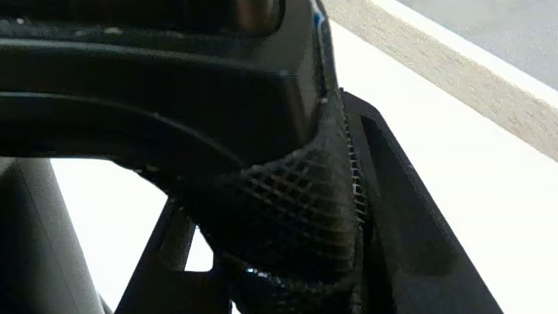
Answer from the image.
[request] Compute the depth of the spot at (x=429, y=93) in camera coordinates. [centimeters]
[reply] 46.5 cm
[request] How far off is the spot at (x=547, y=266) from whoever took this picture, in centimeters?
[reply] 33.7 cm
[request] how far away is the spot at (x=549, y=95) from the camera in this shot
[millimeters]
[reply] 414 mm
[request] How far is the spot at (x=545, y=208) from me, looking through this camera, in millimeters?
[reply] 378 mm
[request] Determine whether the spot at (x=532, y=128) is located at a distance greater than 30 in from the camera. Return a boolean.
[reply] false
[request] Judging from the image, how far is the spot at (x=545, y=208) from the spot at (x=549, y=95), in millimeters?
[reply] 97 mm
